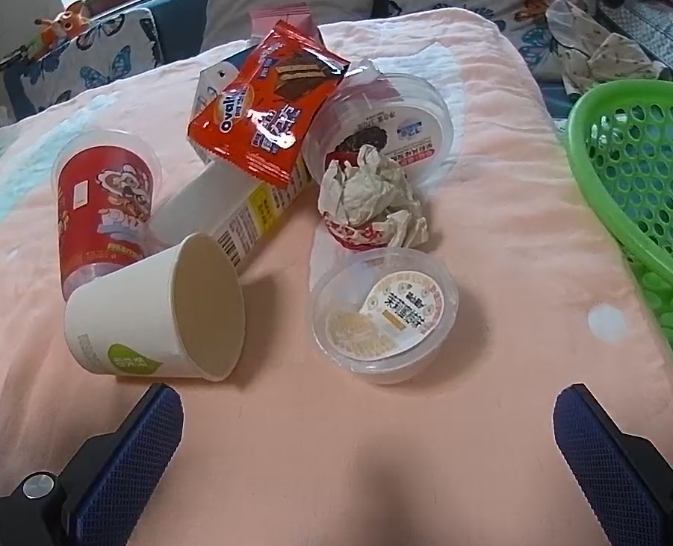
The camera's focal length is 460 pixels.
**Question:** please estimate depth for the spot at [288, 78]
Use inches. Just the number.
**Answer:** 9.9

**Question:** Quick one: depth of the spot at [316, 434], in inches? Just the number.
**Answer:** 7.9

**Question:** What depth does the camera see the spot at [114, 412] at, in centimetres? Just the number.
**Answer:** 22.9

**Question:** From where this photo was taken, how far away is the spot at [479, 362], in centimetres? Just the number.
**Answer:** 20.6

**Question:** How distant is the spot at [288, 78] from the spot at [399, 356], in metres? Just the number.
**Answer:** 0.170

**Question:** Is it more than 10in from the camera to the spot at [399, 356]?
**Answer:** no

